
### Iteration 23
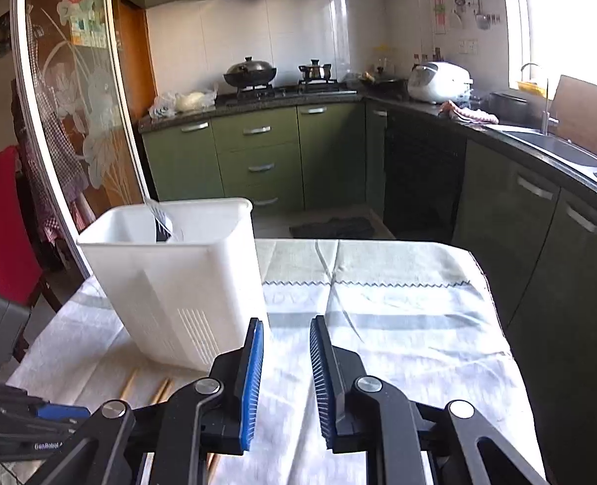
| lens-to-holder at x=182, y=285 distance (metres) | 0.20 |
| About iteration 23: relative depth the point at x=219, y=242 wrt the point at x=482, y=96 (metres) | -1.04 |

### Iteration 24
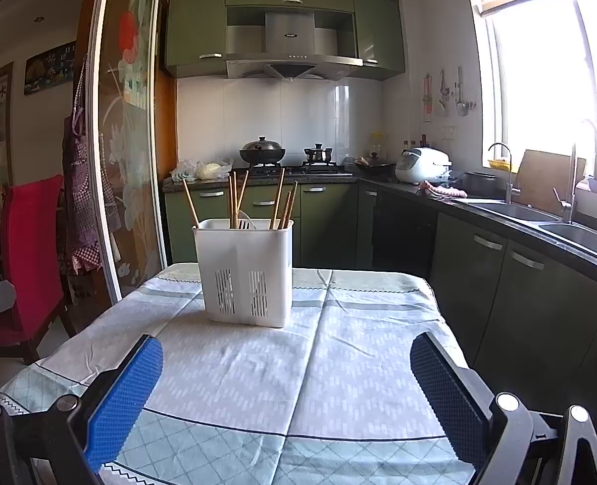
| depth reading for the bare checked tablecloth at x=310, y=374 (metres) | 0.36 |
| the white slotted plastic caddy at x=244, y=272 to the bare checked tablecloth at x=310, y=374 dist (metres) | 0.17 |
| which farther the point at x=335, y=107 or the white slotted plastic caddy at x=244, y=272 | point at x=335, y=107 |
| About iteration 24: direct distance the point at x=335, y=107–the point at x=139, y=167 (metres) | 1.65 |
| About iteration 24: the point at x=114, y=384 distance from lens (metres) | 0.07 |
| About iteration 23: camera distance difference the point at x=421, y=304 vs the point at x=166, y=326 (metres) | 0.10 |
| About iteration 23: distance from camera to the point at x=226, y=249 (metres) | 0.18 |
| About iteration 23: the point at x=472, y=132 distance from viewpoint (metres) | 0.81 |
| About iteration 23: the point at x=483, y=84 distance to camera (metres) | 1.24 |
